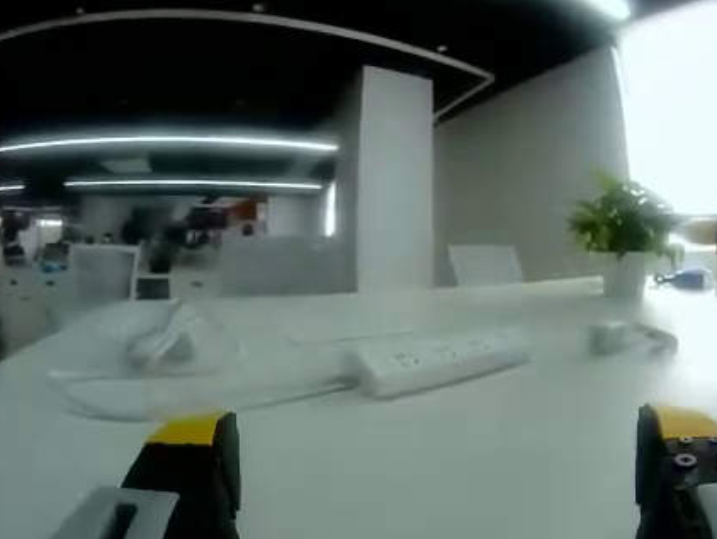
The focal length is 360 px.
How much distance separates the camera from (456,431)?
0.237 meters

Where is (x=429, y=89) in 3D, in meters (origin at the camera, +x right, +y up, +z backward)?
(0.632, 1.743, -3.133)

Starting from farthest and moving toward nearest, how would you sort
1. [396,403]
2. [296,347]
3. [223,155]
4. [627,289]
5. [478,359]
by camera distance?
[223,155] → [627,289] → [296,347] → [478,359] → [396,403]

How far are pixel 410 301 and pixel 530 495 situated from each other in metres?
0.704

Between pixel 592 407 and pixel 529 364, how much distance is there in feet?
0.408

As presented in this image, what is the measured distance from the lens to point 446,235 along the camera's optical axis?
3.628m

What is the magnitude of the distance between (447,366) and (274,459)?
7.27 inches

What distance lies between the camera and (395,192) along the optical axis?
310.3 centimetres

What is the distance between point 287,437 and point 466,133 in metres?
3.587

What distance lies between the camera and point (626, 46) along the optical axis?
1605mm

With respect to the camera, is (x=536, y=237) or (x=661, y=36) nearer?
(x=661, y=36)

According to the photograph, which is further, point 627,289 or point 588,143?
point 588,143

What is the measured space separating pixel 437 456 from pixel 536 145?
284.6 centimetres

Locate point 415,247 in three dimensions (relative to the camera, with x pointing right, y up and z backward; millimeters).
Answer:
(507, 196, -3185)

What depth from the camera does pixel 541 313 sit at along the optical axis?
2.020 feet

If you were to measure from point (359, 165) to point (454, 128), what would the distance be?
1.255 meters

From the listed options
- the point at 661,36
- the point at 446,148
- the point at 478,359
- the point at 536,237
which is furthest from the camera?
the point at 446,148

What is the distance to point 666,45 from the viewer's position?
130.3cm

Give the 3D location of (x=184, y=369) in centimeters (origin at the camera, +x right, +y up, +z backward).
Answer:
(-19.2, -10.8, -34.7)

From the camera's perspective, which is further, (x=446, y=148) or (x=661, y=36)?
(x=446, y=148)

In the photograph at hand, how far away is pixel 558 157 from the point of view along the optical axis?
89.28 inches

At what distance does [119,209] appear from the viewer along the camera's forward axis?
3775 millimetres

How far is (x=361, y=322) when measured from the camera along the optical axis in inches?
24.18
